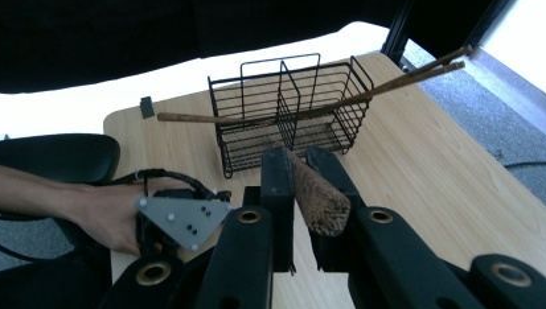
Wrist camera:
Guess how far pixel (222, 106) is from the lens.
53cm
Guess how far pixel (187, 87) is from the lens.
144cm
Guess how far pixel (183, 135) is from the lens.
49cm
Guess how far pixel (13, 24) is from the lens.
97cm
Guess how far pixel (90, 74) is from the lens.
120cm
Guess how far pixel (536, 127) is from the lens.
142cm
